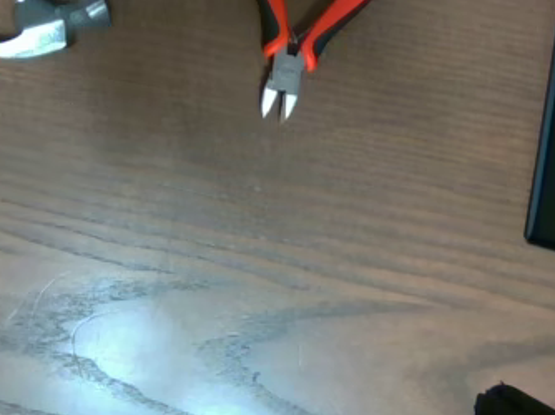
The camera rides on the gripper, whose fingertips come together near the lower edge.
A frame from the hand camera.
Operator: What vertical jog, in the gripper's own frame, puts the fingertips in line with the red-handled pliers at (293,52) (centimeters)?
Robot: 3.4 centimeters up
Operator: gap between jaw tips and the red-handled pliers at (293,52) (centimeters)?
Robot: 18.0 centimeters
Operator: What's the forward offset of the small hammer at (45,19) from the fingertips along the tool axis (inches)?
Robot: 6.5 inches
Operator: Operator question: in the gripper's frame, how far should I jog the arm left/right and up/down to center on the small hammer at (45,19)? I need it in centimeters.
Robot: 7.1 centimeters left, then 4.9 centimeters up
